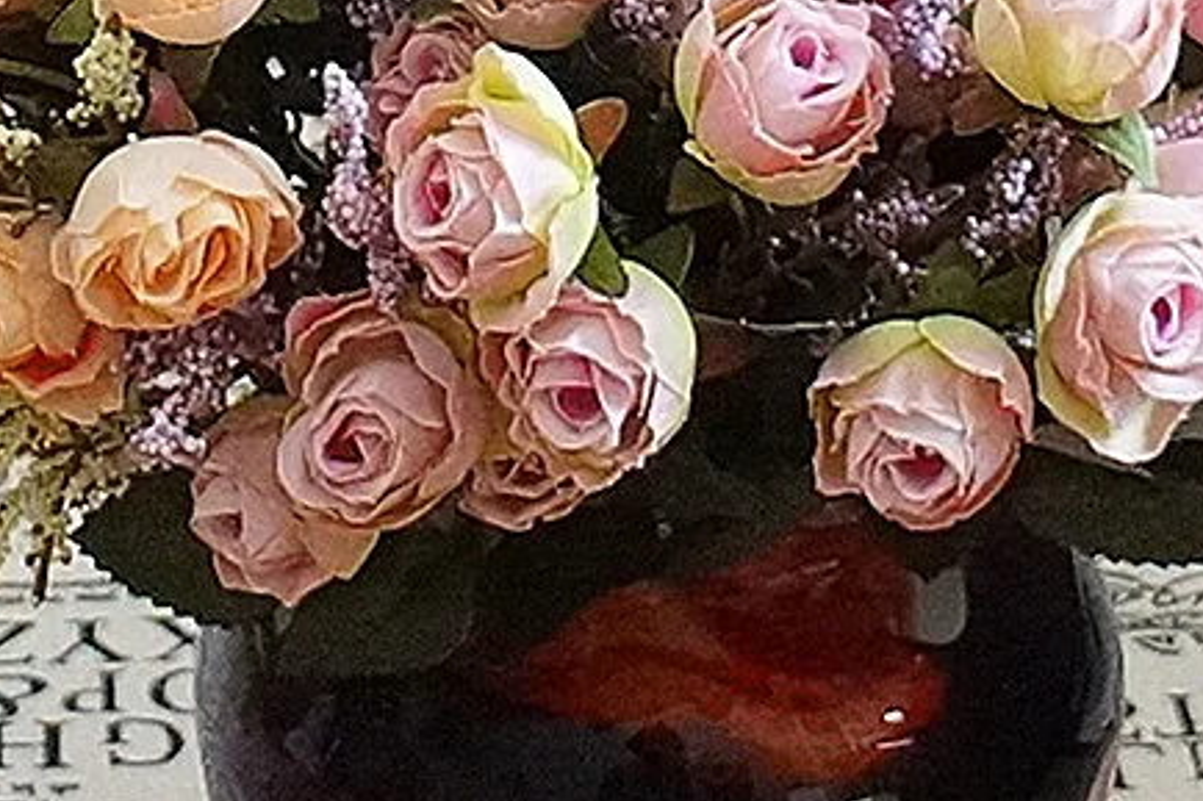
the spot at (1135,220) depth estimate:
812 millimeters
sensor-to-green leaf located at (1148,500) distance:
856 millimeters
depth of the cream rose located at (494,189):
798 millimeters
